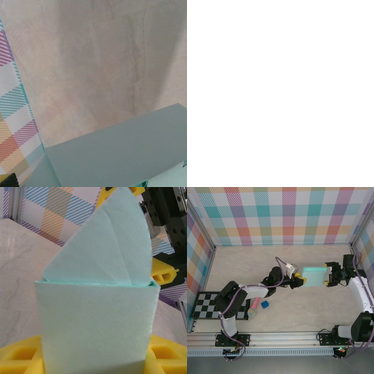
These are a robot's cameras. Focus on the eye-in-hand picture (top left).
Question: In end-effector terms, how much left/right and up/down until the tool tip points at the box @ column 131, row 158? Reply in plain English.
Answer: Needs 1.3 centimeters to the right and 0.3 centimeters up to point at the box @ column 131, row 158.

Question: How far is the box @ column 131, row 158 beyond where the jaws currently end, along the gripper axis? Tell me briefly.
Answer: Approx. 1.4 centimeters.

